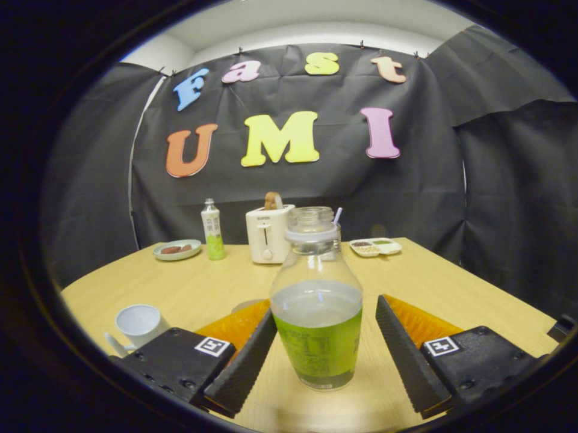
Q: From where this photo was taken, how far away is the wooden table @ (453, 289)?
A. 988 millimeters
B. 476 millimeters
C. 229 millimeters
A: C
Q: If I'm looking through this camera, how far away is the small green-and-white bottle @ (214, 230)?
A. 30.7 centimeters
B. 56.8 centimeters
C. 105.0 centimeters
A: B
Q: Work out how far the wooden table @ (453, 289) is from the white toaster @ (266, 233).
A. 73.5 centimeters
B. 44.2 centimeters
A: B
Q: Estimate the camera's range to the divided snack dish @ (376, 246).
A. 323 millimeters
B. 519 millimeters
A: B
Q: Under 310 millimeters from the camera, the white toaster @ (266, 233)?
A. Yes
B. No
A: B
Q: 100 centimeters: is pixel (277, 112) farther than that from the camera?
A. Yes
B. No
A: B
